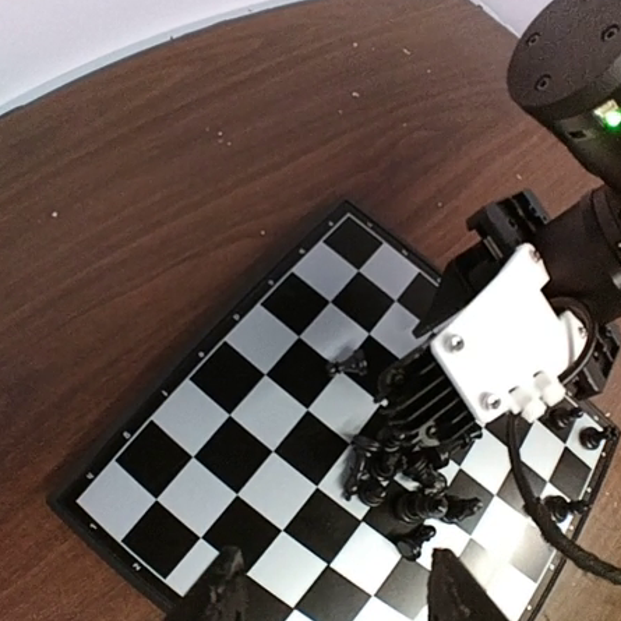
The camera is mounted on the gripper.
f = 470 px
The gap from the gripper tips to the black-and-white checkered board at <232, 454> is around 0.167 metres.
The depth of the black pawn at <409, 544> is 0.242 metres.
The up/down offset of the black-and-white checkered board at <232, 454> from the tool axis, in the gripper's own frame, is 0.080 metres down.
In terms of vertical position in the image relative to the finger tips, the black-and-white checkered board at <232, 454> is further up.
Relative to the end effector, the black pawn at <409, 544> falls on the right.
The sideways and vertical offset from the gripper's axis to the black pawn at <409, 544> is 0.040 metres right and 0.124 metres down.
